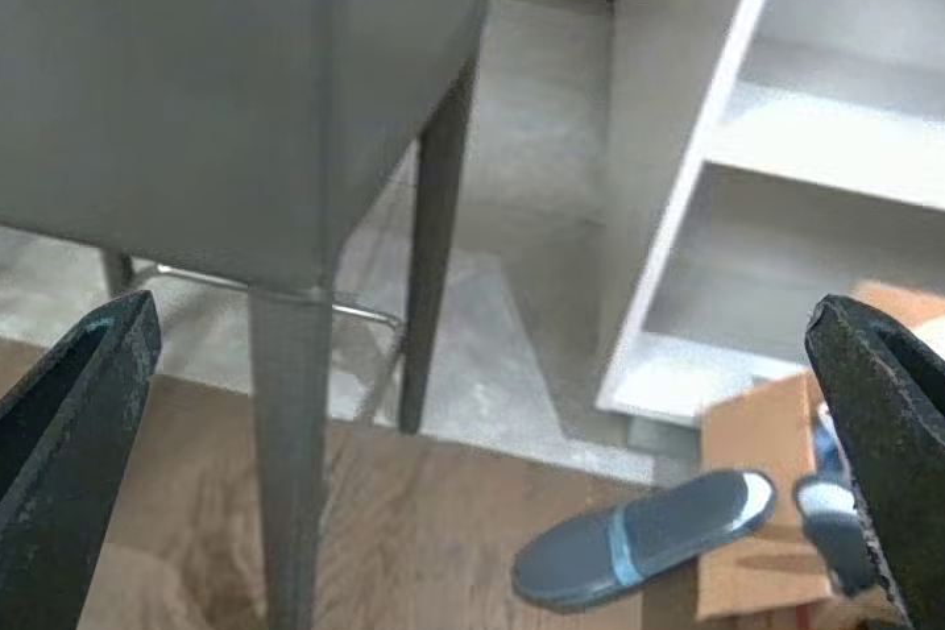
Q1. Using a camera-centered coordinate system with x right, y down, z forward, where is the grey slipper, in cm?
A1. (20.8, 19.9, 87.5)

